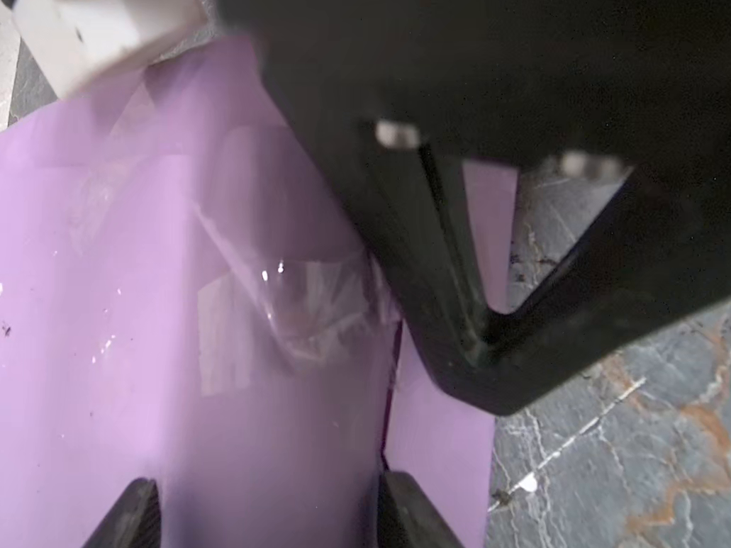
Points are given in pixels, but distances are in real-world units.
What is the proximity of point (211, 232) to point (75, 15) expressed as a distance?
1.76 inches

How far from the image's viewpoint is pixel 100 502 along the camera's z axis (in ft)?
0.32

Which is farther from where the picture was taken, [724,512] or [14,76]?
[14,76]

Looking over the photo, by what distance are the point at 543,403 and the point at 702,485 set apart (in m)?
0.03

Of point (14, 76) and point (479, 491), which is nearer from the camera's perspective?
point (479, 491)

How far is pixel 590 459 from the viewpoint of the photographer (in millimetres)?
129

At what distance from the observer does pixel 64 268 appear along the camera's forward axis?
0.12 metres

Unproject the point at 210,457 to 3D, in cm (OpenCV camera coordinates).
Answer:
(-2.9, 3.1, 8.6)

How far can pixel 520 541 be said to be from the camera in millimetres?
133

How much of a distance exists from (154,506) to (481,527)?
0.09 m

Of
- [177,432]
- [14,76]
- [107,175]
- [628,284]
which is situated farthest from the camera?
[14,76]

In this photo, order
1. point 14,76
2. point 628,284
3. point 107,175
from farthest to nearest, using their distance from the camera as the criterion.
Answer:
point 14,76
point 107,175
point 628,284

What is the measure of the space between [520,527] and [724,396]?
0.05m

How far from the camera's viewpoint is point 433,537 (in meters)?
0.08

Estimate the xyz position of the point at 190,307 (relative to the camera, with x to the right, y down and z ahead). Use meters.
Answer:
(-0.037, 0.006, 0.094)

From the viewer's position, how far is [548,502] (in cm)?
13.1

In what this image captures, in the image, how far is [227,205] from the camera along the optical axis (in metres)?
0.09

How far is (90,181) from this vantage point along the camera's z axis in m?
0.12

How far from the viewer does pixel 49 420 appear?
4.41 inches

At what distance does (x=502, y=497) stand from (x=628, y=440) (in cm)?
3.2

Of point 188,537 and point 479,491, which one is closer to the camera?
point 188,537

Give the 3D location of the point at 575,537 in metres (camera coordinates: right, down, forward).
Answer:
(0.047, 0.057, 0.128)

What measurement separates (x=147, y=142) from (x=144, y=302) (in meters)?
0.04
